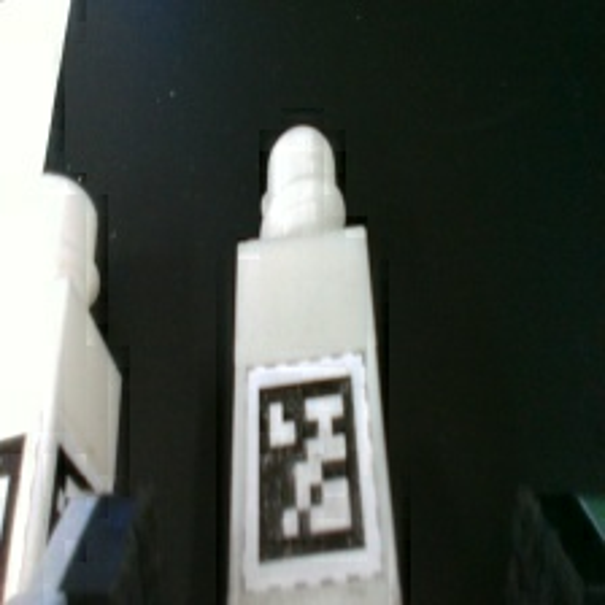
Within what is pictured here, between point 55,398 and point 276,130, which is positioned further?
point 276,130

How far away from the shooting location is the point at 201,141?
15.3 cm

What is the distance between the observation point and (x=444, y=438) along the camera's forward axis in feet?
0.377

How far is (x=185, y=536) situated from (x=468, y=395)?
7.9 centimetres

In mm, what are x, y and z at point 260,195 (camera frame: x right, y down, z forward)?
(-16, -19, 144)

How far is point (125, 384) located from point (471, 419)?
0.323ft

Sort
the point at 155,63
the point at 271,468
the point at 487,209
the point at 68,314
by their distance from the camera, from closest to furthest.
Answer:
the point at 271,468
the point at 68,314
the point at 487,209
the point at 155,63

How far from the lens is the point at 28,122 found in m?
0.162

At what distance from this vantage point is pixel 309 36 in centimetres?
16.6

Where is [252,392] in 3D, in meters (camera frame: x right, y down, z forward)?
(-0.011, 0.010, 0.083)

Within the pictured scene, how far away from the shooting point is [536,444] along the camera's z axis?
113mm

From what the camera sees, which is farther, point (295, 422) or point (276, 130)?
point (276, 130)

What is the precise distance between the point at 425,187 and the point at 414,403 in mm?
45

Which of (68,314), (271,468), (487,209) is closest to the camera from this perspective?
(271,468)

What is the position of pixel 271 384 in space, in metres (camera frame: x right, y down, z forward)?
(-0.007, 0.010, 0.084)

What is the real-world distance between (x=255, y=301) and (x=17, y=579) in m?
0.053

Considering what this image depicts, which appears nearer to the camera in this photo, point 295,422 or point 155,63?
point 295,422

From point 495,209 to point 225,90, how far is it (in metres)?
0.098

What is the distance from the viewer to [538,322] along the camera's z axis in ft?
0.407

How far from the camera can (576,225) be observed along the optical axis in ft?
0.438

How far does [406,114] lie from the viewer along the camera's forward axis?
5.96 inches

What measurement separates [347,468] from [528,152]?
0.341 ft

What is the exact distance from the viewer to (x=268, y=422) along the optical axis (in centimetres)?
8.1
